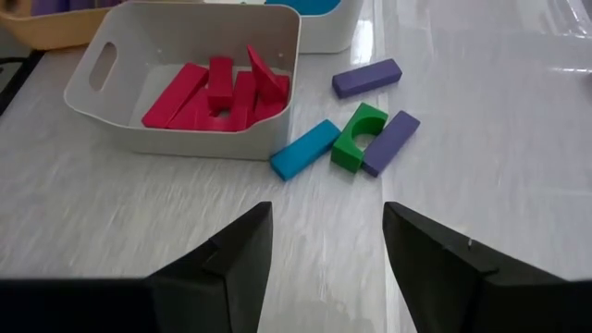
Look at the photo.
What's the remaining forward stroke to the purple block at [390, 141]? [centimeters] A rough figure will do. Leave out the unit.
19
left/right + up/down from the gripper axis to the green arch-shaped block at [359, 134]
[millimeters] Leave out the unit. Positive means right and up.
(+55, -24)
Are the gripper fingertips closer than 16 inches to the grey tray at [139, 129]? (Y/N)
Y
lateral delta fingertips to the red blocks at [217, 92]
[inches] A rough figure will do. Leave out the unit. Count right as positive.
-4
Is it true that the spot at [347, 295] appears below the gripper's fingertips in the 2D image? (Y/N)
Y
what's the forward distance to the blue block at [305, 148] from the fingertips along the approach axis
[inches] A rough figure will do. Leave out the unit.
7
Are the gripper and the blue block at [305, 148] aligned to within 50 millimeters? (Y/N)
Y
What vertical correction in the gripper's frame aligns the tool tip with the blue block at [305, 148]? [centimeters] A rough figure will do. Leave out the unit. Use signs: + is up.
-3
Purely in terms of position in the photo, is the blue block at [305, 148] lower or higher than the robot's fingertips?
higher
